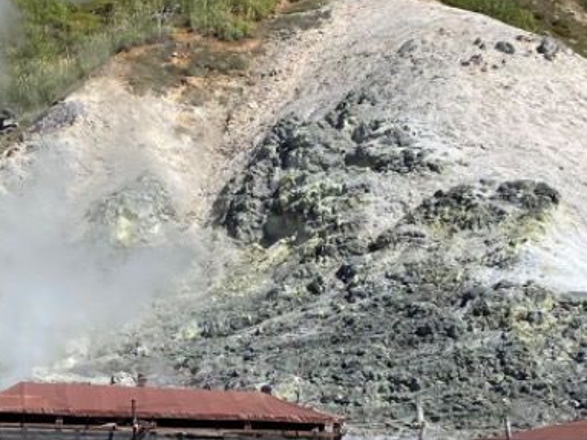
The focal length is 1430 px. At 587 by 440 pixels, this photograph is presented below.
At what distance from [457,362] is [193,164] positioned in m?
16.9

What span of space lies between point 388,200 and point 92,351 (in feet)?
32.1

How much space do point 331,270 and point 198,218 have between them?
7386mm

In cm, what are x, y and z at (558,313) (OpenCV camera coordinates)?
(629, 222, 3388)

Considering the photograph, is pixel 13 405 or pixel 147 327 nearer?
pixel 13 405

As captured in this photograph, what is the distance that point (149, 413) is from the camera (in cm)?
2573

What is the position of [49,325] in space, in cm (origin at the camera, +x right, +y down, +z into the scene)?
(-635, 275, 3713)

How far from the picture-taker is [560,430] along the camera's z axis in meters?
28.0

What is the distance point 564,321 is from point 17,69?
2668 cm

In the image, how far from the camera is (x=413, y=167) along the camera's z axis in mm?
42015

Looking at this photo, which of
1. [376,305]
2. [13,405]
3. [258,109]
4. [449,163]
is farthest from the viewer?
[258,109]

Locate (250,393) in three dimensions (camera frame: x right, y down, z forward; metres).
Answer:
(-0.86, 3.45, 28.44)

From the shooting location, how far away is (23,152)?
46.2 meters

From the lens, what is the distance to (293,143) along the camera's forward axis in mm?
45090

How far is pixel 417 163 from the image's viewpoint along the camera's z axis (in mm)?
42078

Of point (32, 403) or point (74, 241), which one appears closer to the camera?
point (32, 403)

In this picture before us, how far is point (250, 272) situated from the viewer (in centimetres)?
4012

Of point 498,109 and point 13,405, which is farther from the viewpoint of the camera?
point 498,109

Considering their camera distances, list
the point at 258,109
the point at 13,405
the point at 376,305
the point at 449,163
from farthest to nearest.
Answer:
the point at 258,109 → the point at 449,163 → the point at 376,305 → the point at 13,405

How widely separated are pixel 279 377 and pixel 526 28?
35.1m

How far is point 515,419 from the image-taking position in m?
31.2

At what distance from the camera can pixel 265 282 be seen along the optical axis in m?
39.1

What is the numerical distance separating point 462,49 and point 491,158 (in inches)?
279
